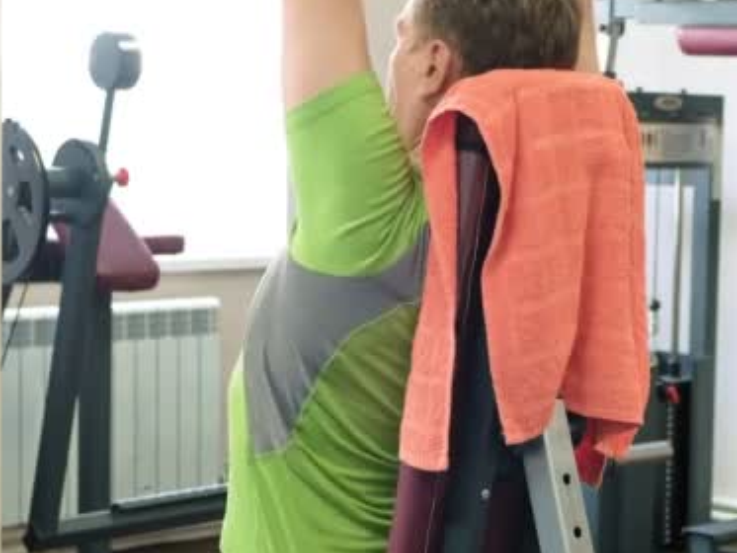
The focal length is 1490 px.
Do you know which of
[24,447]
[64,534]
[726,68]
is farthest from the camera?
[726,68]

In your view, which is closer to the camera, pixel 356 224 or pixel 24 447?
pixel 356 224

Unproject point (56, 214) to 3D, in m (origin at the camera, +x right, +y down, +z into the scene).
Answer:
(-0.67, -0.13, 3.20)

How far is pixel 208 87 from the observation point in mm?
4522

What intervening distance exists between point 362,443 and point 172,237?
2.41 m

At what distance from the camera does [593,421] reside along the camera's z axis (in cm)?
135

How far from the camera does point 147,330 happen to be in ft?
13.7

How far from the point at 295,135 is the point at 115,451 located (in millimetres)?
3018

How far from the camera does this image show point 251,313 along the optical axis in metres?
1.32

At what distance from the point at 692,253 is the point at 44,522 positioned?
208cm

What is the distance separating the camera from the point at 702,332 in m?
4.29

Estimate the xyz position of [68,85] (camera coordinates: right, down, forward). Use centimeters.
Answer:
(-85, -54, 418)

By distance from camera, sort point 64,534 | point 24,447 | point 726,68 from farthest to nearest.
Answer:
point 726,68, point 24,447, point 64,534

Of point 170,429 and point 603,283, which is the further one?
point 170,429

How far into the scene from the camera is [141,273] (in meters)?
3.38

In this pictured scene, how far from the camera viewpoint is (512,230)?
1.20m

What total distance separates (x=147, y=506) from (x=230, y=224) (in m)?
1.37

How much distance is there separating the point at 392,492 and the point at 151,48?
3.22 metres

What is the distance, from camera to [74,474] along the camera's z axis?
13.5ft

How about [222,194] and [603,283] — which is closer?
[603,283]

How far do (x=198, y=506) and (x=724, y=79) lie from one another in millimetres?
2309

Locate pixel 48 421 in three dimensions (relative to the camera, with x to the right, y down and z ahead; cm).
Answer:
(-72, 32, 332)

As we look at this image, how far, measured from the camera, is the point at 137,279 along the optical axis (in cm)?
338
